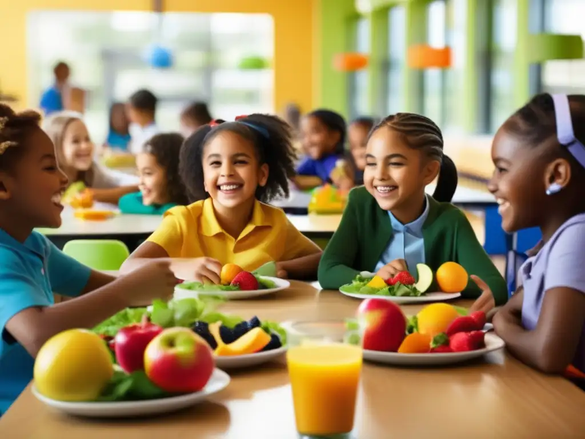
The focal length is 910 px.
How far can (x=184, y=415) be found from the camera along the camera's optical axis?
108cm

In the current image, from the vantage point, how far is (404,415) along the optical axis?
108cm

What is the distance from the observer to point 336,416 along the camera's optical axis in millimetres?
1005

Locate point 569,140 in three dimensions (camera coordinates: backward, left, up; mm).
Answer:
(-1396, -425, 122)

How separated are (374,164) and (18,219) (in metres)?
0.81

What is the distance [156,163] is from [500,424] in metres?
2.41

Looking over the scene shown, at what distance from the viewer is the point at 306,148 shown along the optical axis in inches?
216

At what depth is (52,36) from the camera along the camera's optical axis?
42.7 ft

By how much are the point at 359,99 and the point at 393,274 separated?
37.4ft

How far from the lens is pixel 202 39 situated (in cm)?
1324

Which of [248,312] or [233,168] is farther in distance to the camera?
[233,168]

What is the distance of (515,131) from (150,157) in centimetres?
206

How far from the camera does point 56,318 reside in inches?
52.9

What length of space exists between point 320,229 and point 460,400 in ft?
6.08

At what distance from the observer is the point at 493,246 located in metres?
3.71

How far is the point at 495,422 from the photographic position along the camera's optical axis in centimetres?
106

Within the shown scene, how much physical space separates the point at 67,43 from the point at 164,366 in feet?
42.0

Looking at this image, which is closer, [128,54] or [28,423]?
[28,423]

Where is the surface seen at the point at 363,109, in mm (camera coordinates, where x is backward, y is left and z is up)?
(-12625, -988, 1528)

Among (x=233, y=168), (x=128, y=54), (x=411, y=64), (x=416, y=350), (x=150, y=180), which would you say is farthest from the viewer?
(x=128, y=54)

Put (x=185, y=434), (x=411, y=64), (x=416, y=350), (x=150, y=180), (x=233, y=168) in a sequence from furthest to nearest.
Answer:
(x=411, y=64) > (x=150, y=180) > (x=233, y=168) > (x=416, y=350) > (x=185, y=434)

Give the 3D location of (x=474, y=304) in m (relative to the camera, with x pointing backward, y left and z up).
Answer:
(-1.73, -0.35, -0.16)

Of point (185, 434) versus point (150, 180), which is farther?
point (150, 180)
